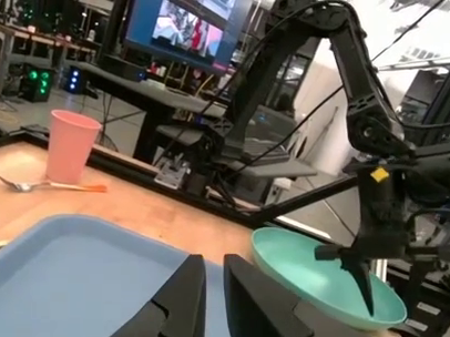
Should a planner that only sees the right half of the picture be able to grasp the pink cup? no
Which way does the tray near <57, 289> travel if it's shoved outward, away from the photo's middle, right or left? left
Starting from the middle of the photo, should the arm slide left or right to avoid the pink cup? right
